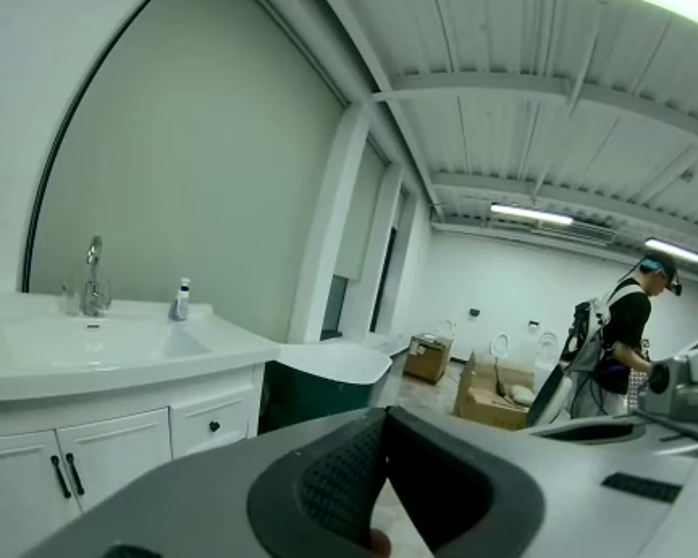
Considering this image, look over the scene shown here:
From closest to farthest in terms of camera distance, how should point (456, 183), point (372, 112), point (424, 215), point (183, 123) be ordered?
1. point (183, 123)
2. point (372, 112)
3. point (456, 183)
4. point (424, 215)

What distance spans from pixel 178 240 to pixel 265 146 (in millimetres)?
716

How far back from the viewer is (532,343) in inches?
127.50

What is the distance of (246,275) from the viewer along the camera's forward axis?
1.38m

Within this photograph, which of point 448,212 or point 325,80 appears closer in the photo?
point 325,80

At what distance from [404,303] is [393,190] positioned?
162.1 cm

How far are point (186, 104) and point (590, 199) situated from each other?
3.82m

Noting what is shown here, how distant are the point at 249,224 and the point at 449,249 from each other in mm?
3513

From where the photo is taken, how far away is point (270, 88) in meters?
1.23

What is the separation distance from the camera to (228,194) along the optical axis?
1.20m

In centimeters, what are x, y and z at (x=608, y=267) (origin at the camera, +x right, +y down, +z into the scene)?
(436.4, -27.4, 280.5)

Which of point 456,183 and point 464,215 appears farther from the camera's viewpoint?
point 464,215

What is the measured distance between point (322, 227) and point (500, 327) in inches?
133.62

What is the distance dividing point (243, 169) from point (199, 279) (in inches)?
24.14

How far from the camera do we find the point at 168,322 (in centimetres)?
81.6

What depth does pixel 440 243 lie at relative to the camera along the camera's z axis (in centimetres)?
406.9

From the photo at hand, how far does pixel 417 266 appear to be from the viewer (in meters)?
3.78

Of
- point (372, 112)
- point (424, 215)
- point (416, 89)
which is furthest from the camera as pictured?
point (424, 215)

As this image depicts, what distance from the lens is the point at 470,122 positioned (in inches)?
77.99

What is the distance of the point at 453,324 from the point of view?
373.9 centimetres

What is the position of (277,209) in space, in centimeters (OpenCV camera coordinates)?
(-45.1, -43.2, 149.6)

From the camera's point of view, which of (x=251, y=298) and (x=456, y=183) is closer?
(x=251, y=298)

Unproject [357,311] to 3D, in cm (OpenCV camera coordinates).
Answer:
(9.0, 34.2, 256.5)
